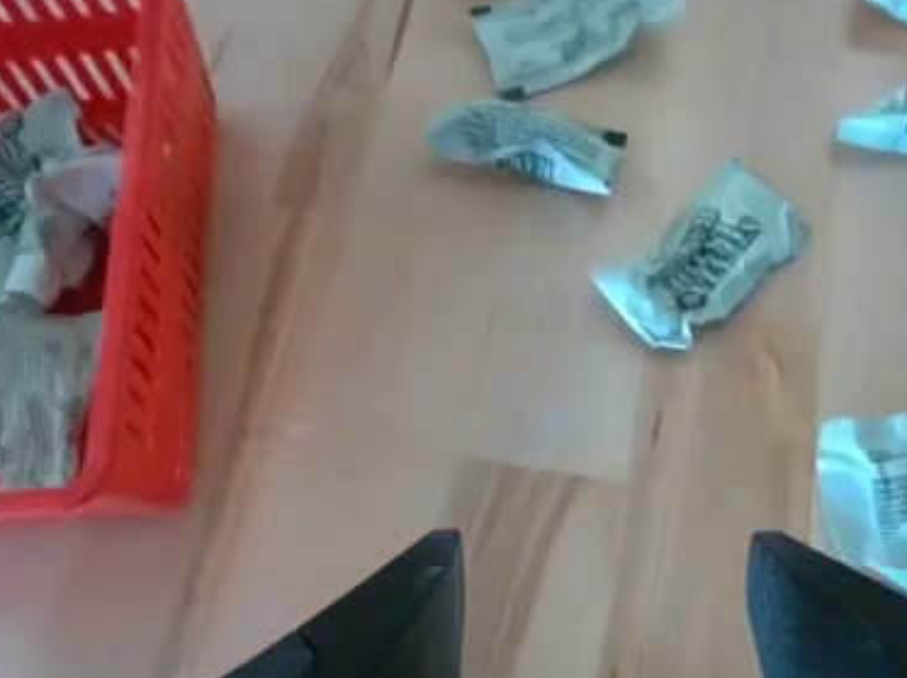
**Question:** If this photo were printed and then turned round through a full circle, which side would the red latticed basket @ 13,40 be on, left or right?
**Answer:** left

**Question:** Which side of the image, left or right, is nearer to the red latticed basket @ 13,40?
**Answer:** left

